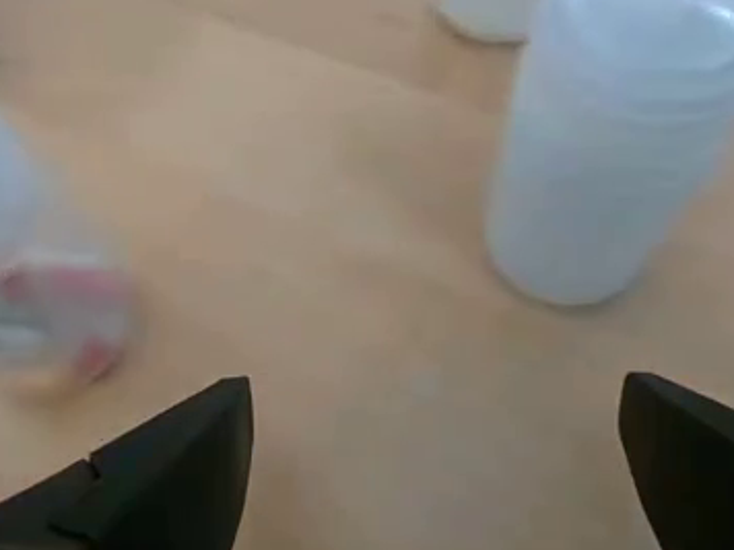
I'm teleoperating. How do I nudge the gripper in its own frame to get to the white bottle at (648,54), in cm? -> right by 2.6 / up by 5.4 / back by 0.3
